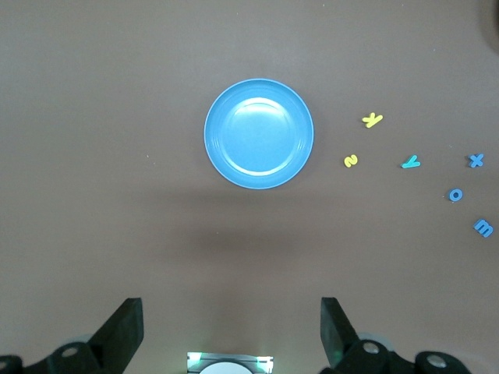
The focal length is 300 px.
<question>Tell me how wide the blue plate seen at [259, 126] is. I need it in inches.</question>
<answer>Approximately 7.7 in.</answer>
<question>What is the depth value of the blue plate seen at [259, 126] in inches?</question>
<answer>Approximately 21.9 in.</answer>
